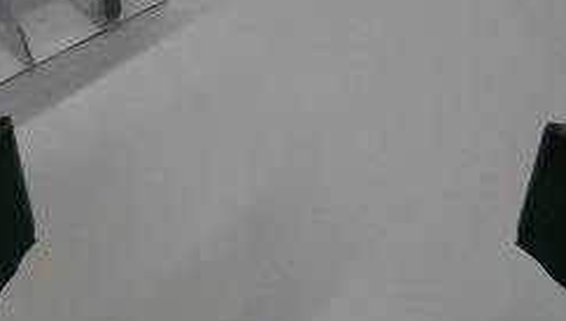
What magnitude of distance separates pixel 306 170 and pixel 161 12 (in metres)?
0.122

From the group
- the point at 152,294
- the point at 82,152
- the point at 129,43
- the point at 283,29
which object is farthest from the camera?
the point at 283,29

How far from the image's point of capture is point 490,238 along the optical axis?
21.7 cm

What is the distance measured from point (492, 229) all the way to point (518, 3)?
166 mm

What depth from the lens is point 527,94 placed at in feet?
0.892

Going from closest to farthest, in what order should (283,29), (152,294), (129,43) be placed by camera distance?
(152,294)
(129,43)
(283,29)

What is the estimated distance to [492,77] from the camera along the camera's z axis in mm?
275

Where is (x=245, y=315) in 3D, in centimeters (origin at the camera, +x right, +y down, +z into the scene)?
(-1.4, 5.7, 18.2)

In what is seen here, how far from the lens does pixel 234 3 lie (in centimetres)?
28.2

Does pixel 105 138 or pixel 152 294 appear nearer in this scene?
pixel 152 294

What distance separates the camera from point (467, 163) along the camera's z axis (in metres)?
0.238

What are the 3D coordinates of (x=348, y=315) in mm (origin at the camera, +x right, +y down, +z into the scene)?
(24, 58, 188)

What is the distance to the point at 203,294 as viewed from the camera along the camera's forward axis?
0.184 meters

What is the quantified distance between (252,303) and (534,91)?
0.620 ft

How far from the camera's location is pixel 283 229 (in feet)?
0.671

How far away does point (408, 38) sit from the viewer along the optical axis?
0.934ft

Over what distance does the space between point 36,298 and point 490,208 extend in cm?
18.8

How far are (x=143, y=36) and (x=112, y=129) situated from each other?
0.062m

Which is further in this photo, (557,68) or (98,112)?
(557,68)

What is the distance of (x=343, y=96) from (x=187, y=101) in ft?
0.249

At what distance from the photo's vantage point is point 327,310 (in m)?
0.188

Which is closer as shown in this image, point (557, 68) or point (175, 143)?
point (175, 143)

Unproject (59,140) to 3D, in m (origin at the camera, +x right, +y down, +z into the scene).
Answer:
(-0.097, -0.009, 0.213)
